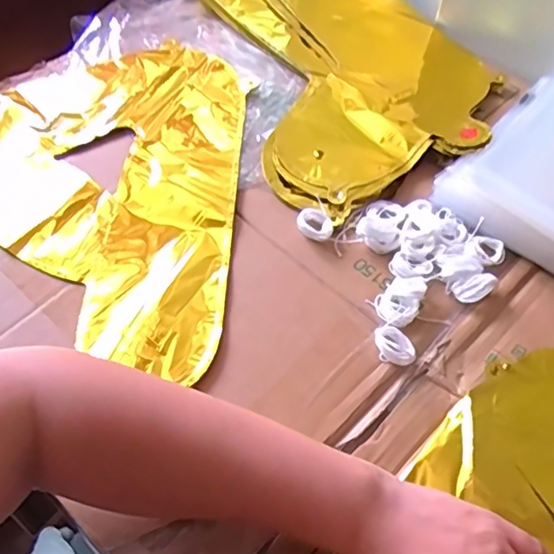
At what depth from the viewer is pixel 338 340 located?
436mm

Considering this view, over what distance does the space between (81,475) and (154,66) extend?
19.31 inches

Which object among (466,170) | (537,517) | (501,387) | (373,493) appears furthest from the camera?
(466,170)

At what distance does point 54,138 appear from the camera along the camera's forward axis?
549 mm

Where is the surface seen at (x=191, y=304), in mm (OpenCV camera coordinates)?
(-66, 22, 437)

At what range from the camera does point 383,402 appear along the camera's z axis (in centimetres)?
41.0

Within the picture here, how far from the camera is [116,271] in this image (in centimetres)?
45.7

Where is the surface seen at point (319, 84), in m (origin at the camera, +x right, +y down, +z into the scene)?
(0.039, -0.185, 0.597)

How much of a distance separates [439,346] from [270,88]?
31.6 cm

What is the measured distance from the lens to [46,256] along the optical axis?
0.475 m

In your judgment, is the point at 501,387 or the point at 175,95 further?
the point at 175,95

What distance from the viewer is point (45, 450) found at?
0.265 m

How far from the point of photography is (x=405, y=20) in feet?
2.337

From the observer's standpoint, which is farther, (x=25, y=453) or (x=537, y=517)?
(x=537, y=517)

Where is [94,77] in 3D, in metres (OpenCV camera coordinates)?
(-0.193, -0.206, 0.618)

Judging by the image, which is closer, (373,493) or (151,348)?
(373,493)

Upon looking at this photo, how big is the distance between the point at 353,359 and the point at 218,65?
1.172 feet

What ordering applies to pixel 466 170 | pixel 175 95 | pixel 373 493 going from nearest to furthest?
pixel 373 493, pixel 466 170, pixel 175 95

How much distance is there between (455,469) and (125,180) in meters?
0.353

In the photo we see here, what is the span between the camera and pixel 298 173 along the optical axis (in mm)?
524

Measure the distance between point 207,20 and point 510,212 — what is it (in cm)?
40.0

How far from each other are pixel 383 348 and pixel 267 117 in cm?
27.2

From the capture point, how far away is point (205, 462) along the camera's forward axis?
301 millimetres
